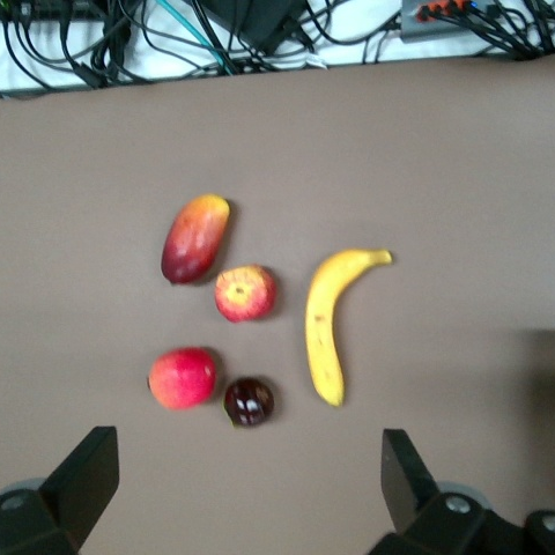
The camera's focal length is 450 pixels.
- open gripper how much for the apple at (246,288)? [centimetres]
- about 7.1 centimetres
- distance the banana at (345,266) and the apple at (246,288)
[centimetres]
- about 11.5 centimetres
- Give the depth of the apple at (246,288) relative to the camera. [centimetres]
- about 50.9 centimetres
